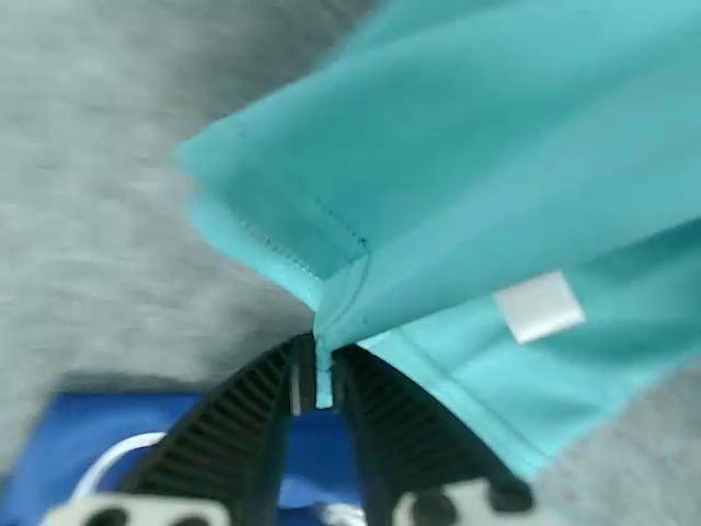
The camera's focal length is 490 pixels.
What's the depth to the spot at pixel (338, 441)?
17.2 centimetres

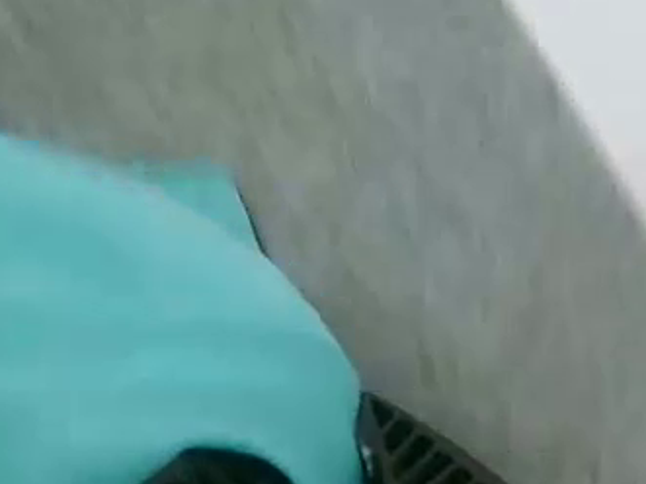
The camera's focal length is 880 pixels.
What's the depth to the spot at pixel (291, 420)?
12.5 centimetres

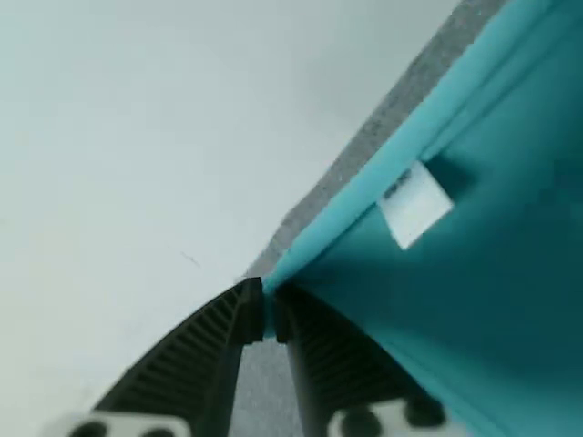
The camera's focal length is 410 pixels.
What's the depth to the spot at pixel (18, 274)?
28.3 centimetres

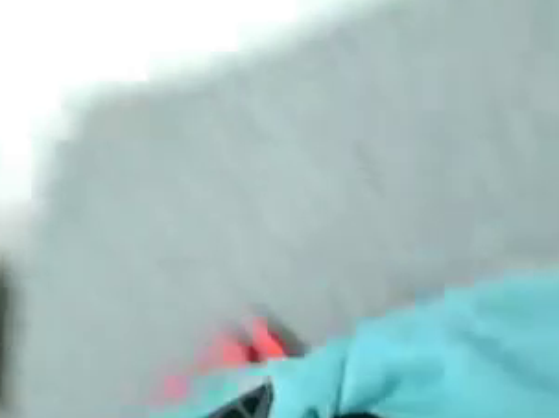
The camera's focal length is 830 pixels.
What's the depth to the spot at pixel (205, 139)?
50.8 centimetres

